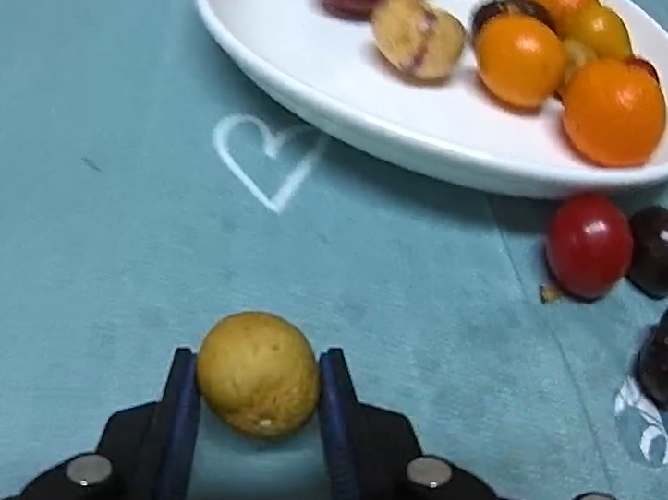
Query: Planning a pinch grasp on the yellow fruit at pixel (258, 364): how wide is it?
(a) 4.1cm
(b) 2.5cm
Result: b
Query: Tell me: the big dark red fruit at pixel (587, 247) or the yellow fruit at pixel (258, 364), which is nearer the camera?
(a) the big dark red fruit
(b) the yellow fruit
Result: b
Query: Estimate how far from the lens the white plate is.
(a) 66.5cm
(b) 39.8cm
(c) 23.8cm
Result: c
